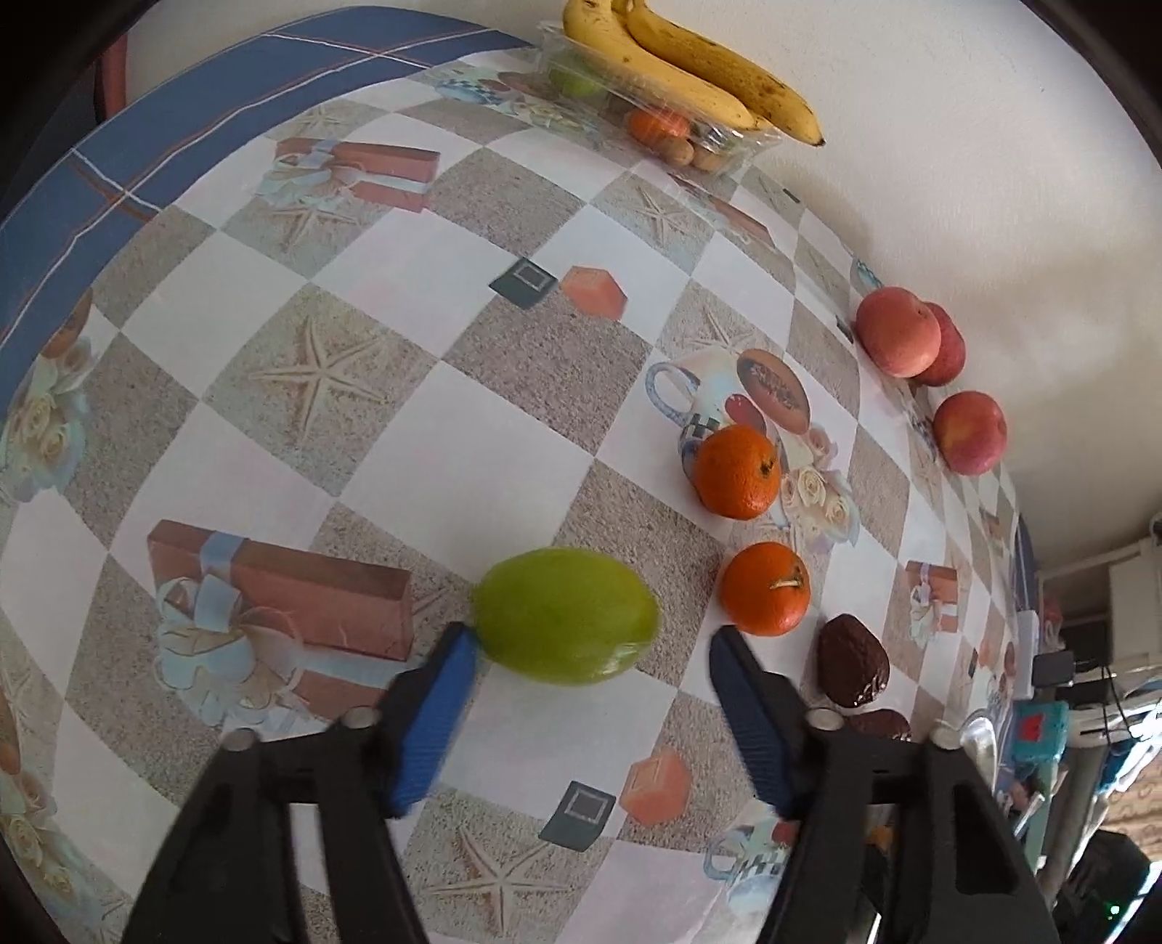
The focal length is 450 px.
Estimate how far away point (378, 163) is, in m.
0.149
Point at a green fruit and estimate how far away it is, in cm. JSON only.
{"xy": [558, 614], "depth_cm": 10.7}
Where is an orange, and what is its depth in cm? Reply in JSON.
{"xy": [764, 591], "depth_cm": 14.7}
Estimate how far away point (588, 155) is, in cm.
20.7
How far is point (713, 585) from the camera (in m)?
0.170
